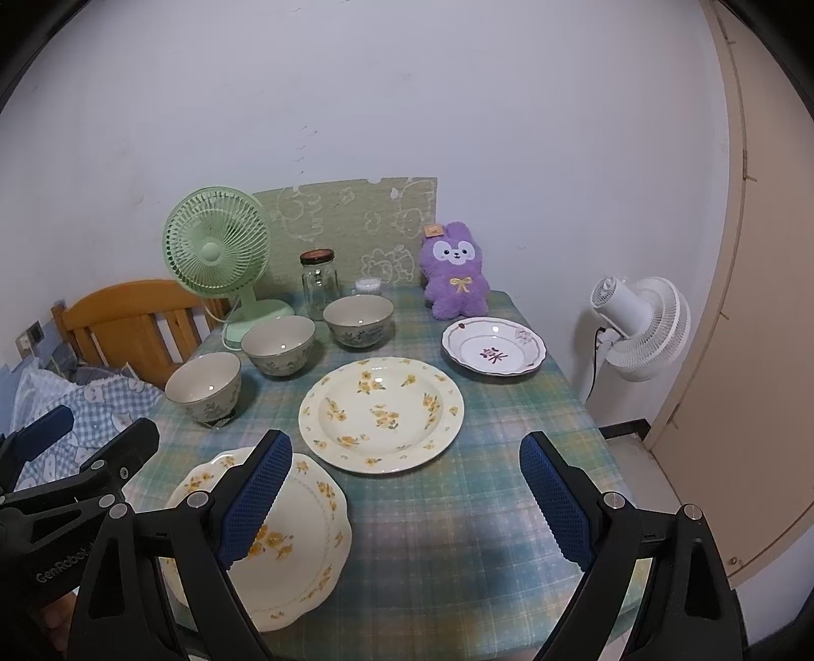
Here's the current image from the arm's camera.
**To bring the white fan near (645, 313) to the round yellow-flowered plate near (377, 414), is the motion to the right or to the left in the image?**
left

**Is the round yellow-flowered plate near (377, 414) narrow enough for the jaws at an opening of 12 cm? True or false?**
false

**Tell me the move, in the camera's own directions (left/right, up/down, forward/back), that brings the purple plush toy near (451, 260) to where the white fan near (645, 313) is.**
right: 49.1 cm, down: 9.4 cm, back: 2.5 cm

**Moving the purple plush toy toward the round yellow-flowered plate near (377, 414): up or down, as seen in the picture?**
down

**Getting the green fan near (219, 233) to the white fan near (645, 313) means moving it which way on screen, right or left?**
right

